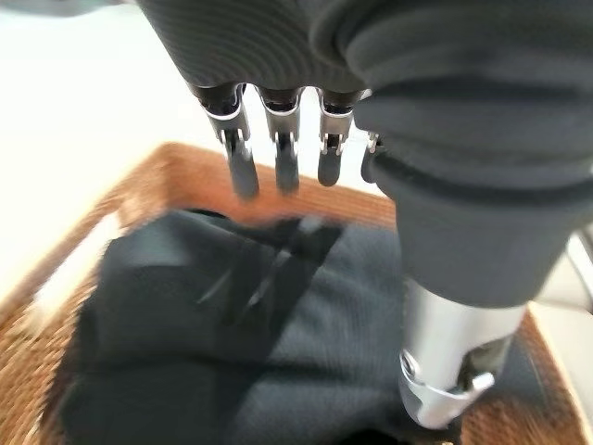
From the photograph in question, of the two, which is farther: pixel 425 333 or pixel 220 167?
pixel 220 167

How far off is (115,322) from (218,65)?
15.8cm

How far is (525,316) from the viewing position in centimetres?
25.7

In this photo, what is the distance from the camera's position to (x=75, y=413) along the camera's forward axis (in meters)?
0.147

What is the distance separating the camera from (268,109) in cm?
14.2

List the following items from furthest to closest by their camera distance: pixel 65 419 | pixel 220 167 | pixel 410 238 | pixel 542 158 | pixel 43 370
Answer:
1. pixel 220 167
2. pixel 43 370
3. pixel 65 419
4. pixel 410 238
5. pixel 542 158

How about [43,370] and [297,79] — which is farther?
[43,370]

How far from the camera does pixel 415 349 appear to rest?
0.279ft

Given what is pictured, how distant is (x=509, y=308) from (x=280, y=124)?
124mm

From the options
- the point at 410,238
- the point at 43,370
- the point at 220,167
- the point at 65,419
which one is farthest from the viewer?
the point at 220,167

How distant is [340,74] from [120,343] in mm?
177

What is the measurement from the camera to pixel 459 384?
84 mm

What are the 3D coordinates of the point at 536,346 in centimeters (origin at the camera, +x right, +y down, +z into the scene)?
(19.4, 8.9, 24.1)

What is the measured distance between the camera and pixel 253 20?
0.214 ft

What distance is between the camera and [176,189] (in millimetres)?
368

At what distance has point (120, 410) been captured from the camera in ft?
0.484

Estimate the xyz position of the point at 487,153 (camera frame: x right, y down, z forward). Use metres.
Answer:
(0.032, -0.015, 0.050)

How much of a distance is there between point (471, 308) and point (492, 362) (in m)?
0.023

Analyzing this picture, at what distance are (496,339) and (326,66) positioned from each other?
3.21 inches

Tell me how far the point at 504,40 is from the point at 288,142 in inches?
4.88

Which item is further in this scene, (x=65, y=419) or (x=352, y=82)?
(x=65, y=419)

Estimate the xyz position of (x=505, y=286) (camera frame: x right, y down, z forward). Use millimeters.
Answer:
(44, 10, 64)

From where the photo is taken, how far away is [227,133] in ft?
0.447
